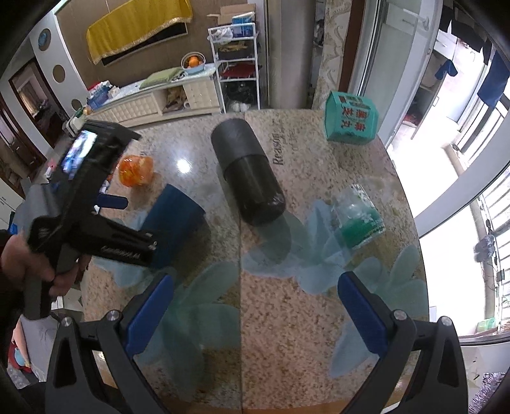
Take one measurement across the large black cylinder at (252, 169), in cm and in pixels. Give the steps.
Real size: about 6.8 cm
Edges: (226, 181), (269, 162)
Apparent size = sqrt((269 - 226)^2 + (181 - 162)^2) = 47 px
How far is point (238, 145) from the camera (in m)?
0.275
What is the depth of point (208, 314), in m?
0.247
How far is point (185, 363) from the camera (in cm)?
21.3
